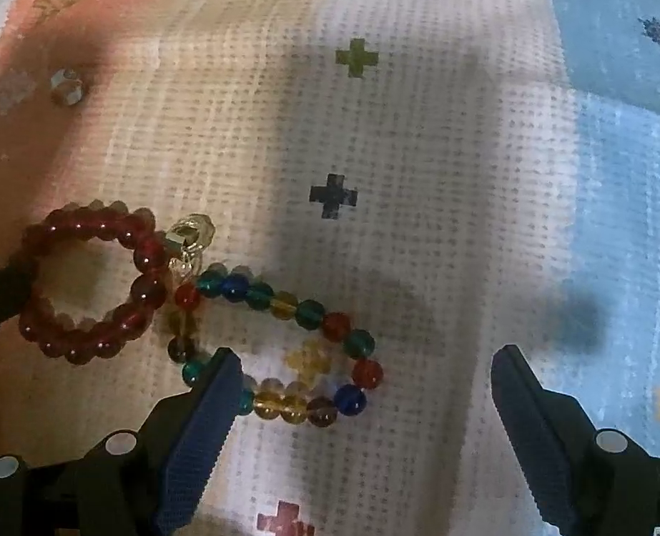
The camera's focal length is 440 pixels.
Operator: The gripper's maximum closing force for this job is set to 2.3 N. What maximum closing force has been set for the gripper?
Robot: 2.3 N.
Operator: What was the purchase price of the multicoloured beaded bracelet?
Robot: The photo cannot show its price.
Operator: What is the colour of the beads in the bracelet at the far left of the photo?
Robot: The beads in that bracelet are dark red.
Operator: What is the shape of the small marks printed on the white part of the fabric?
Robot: Plus signs, or crosses.
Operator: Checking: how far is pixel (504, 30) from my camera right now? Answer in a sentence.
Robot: In camera coordinates, pixel (504, 30) has a depth of 152 mm.
